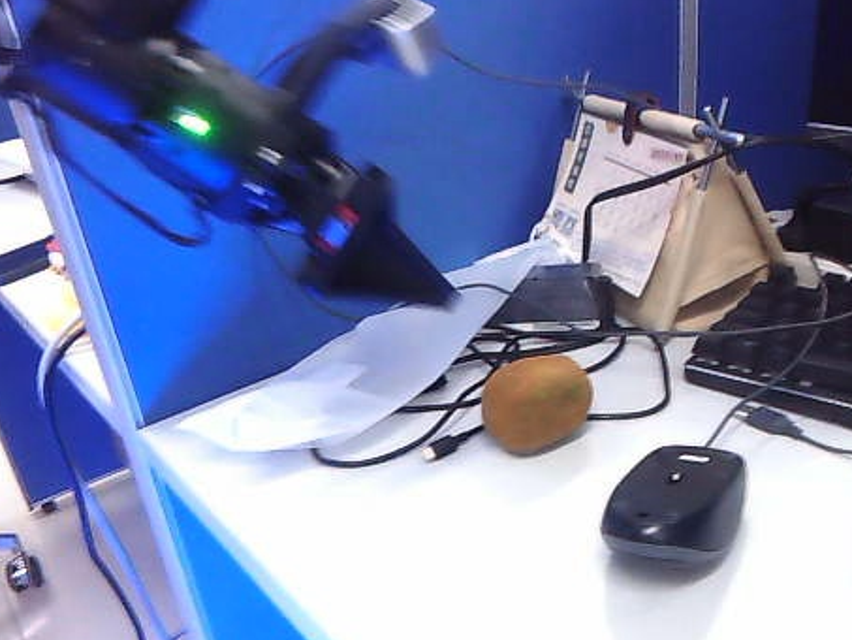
Question: Quick one: is the kiwi at (538, 400) under 1.6 inches wide?
A: Yes
B: No
Answer: B

Question: Checking: how far is the kiwi at (538, 400) from my camera right now?
A: 20.0 inches
B: 54.7 inches
C: 90.5 inches
D: 33.1 inches
Answer: A

Question: how far apart the black mouse at (672, 512) and the kiwi at (538, 400)
A: 5.2 inches
B: 1.2 inches
C: 0.6 inches
D: 2.5 inches
Answer: A

